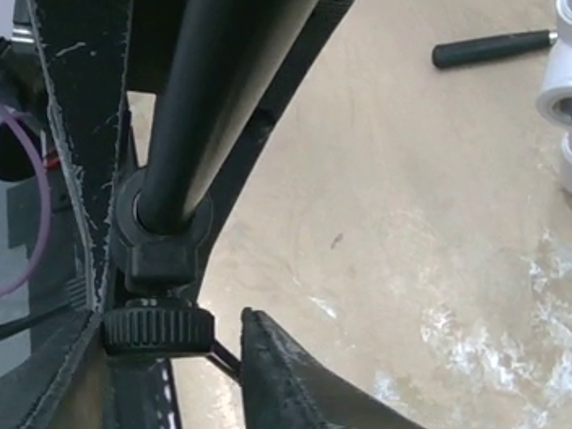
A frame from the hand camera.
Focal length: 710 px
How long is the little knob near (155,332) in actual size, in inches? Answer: 0.8 in
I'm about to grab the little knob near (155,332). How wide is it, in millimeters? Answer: 11 mm
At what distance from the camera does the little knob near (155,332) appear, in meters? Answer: 0.131 m
